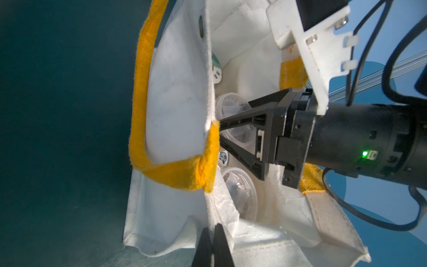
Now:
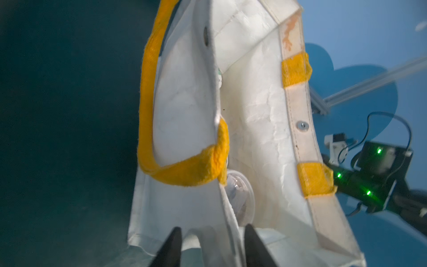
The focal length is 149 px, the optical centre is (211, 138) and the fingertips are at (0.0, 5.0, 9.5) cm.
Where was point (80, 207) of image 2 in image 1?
[72, 206]
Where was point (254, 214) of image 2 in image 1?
[257, 212]
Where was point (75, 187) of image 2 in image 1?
[67, 186]
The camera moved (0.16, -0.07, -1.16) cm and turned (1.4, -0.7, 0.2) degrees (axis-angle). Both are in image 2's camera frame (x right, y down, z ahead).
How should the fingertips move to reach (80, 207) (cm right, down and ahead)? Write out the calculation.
Same point in image 1: (72, 206)
Lens distortion: small
With the camera's turn undone = (72, 206) rotated by (-1.4, 0.7, -0.2) degrees = (74, 210)
Disparity in x = 74 − 80 = -6 px, too small to triangulate
Estimated depth ≈ 20.1 cm
Right of the camera ≈ -17.7 cm
Down from the camera ≈ 8.7 cm
From the fingertips = (right, down, depth) − fingertips = (-17.7, 8.7, 20.1) − (0.0, 5.0, 9.5) = (-17.7, 3.7, 10.6) cm
Between the fingers? no
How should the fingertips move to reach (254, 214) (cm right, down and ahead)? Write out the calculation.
Same point in image 1: (257, 212)
Lens distortion: small
With the camera's turn undone = (257, 212) rotated by (-1.4, 0.7, -0.2) degrees = (260, 217)
Disparity in x = 260 − 254 = 6 px, too small to triangulate
Estimated depth ≈ 23.4 cm
Right of the camera ≈ 6.8 cm
Down from the camera ≈ 11.2 cm
From the fingertips = (right, down, depth) − fingertips = (6.8, 11.2, 23.4) − (0.0, 5.0, 9.5) = (6.8, 6.2, 13.9) cm
Between the fingers? no
